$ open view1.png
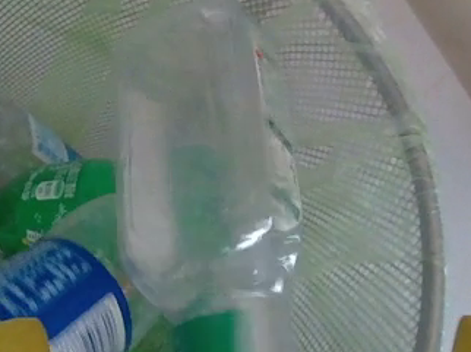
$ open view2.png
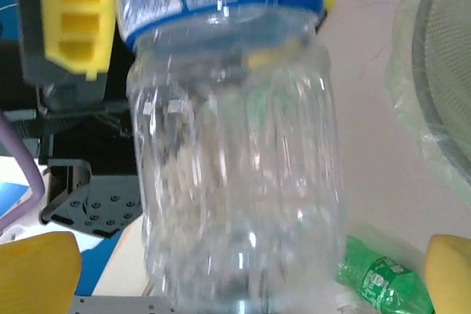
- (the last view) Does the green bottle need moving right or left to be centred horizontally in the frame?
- Left
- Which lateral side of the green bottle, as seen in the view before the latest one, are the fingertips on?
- Right
